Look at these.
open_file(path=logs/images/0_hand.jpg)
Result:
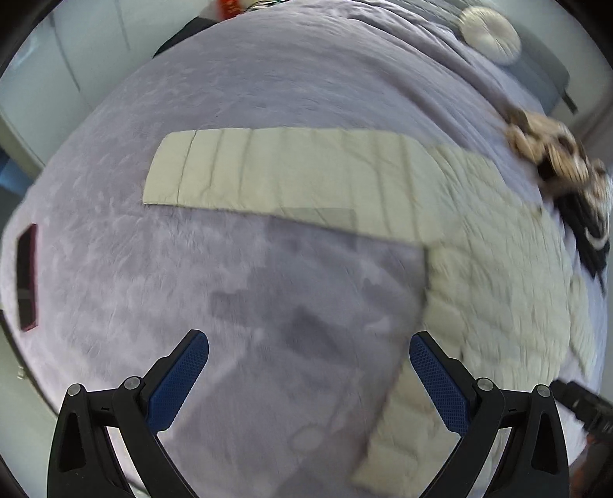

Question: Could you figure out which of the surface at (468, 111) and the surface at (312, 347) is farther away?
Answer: the surface at (468, 111)

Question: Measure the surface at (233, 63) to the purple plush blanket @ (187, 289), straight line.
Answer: approx. 471 mm

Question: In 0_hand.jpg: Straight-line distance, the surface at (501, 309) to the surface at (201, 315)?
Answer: approx. 366 mm

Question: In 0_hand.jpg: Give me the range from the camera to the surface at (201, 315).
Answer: approx. 215 mm

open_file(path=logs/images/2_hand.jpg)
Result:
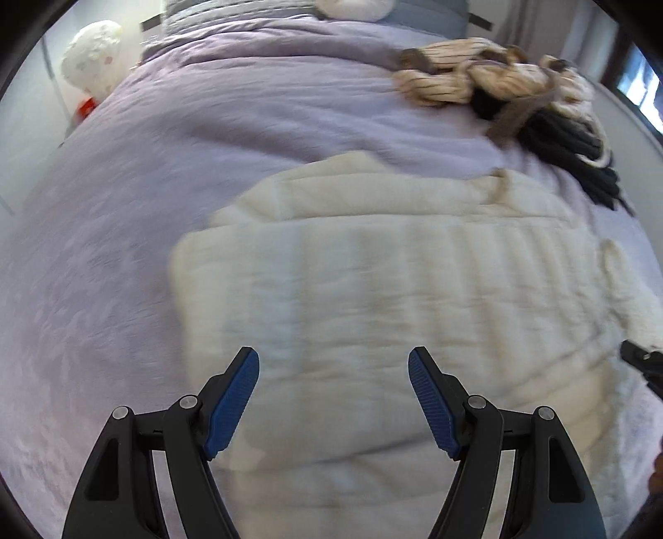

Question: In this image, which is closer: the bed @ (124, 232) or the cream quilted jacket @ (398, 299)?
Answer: the cream quilted jacket

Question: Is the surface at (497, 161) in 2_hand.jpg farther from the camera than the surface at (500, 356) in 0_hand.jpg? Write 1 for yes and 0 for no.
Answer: 1

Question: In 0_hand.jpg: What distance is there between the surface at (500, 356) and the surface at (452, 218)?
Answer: approx. 195 mm

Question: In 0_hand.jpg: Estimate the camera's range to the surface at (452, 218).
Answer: approx. 282 mm

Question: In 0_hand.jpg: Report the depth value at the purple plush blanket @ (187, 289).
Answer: approx. 224 mm

